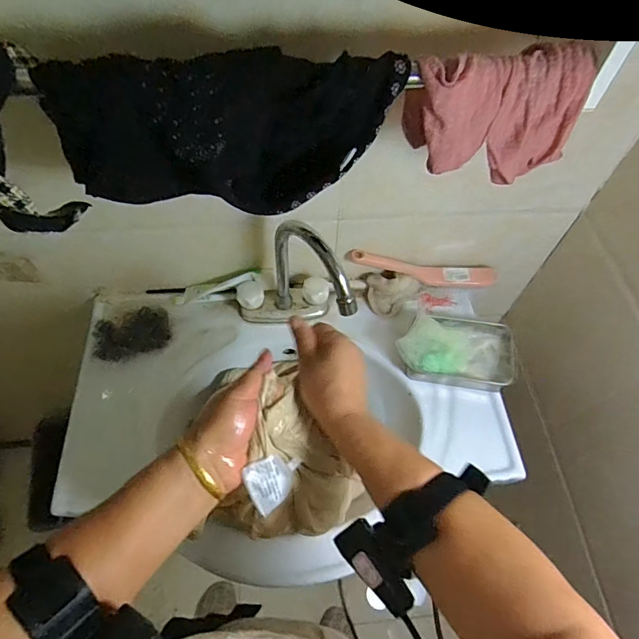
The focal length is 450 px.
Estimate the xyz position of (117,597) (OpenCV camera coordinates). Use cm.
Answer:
(-13.5, 18.6, 30.0)

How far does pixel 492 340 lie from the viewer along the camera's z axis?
0.662 metres

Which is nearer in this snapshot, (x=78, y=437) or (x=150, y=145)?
(x=150, y=145)

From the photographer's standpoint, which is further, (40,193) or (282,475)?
(40,193)

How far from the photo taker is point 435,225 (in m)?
0.646

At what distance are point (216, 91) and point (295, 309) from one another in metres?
0.385

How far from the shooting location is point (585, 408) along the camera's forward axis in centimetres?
68.4

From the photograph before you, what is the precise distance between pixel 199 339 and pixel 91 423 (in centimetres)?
18.8

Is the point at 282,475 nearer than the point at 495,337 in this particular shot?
Yes

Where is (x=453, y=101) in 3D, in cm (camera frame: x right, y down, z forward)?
(10.4, -16.9, 34.9)

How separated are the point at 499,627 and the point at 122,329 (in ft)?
1.903

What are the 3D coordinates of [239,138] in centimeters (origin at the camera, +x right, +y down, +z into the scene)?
(-6.5, -14.8, 36.7)

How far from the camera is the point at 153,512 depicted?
0.324 metres

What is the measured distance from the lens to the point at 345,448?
0.359 meters

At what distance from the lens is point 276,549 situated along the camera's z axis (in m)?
0.513

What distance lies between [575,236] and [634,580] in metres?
0.483

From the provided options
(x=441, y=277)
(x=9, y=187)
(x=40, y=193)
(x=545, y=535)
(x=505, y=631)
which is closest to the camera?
(x=505, y=631)

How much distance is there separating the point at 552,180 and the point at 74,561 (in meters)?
0.642

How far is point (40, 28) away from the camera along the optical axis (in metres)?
0.400

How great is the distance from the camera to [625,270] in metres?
0.580

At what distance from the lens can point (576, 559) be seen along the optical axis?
72.7cm

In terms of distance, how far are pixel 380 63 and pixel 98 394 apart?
55.3cm

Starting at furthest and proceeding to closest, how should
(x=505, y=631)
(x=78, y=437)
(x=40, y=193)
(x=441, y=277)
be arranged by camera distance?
(x=441, y=277) → (x=78, y=437) → (x=40, y=193) → (x=505, y=631)
